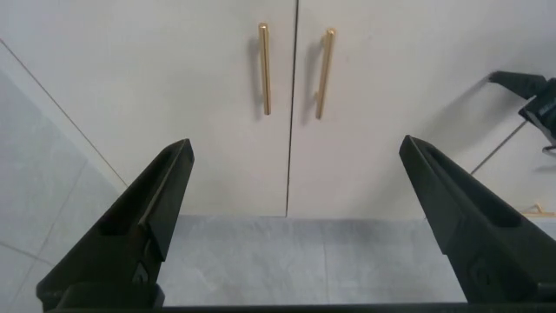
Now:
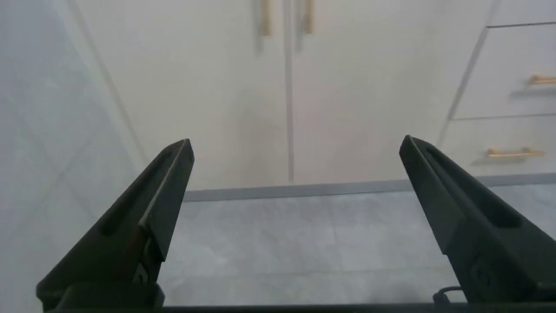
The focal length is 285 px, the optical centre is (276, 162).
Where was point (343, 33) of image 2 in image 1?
[358, 109]
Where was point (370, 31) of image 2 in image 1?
[391, 109]
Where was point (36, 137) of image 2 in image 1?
out of view
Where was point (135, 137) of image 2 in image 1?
[119, 176]
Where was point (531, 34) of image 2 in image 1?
out of view
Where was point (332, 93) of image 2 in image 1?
[337, 155]
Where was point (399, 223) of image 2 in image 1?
[389, 257]
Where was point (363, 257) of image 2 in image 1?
[349, 294]
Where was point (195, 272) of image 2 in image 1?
[186, 298]
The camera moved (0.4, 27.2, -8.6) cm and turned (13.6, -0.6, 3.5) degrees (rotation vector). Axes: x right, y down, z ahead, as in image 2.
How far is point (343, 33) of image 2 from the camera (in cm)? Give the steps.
Same point in image 1: (358, 109)
Lens distortion: small
Corrected for the turn = (358, 109) rotated by (-13.6, 0.6, -3.5) degrees = (358, 172)
Disparity in y = 172 - 33 = 139 px
Pixels from centre = 172 - 162 = 10 px
Depth = (focal length * move down - pixels from centre * move ahead) / disparity = (285 * 27.2 - 10 * (-8.6)) / 139 = (7752 - (-86)) / 139 = 7838 / 139 = 56.4 cm
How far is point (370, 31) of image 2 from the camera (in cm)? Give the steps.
Same point in image 1: (391, 109)
Lens distortion: small
Corrected for the turn = (391, 109) rotated by (-13.6, 0.6, -3.5) degrees = (391, 170)
Disparity in y = 170 - 31 = 139 px
Pixels from centre = 170 - 162 = 8 px
Depth = (focal length * move down - pixels from centre * move ahead) / disparity = (285 * 27.2 - 8 * (-8.6)) / 139 = (7752 - (-68.8)) / 139 = 7820.8 / 139 = 56.3 cm
